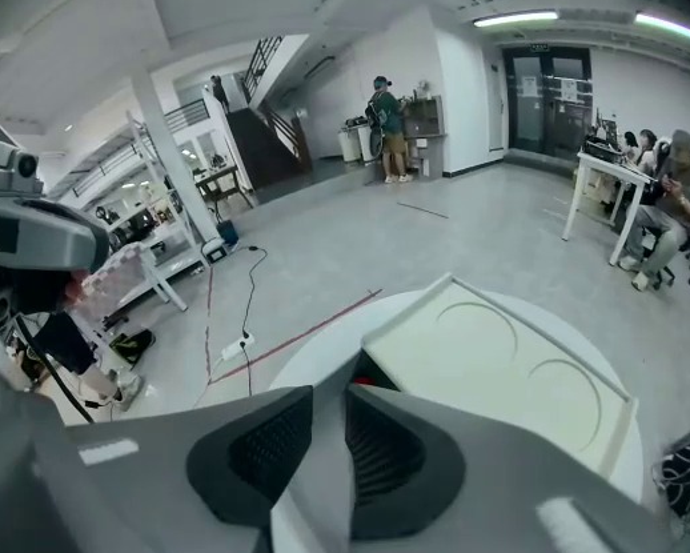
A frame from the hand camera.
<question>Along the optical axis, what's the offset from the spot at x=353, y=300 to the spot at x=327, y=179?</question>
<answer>around 1.9 meters</answer>
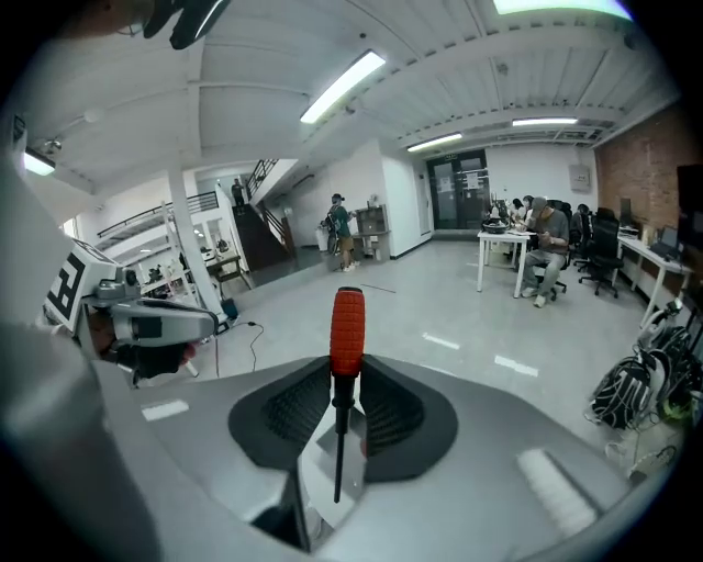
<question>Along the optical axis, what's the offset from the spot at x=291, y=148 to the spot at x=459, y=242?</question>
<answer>around 1.7 meters</answer>
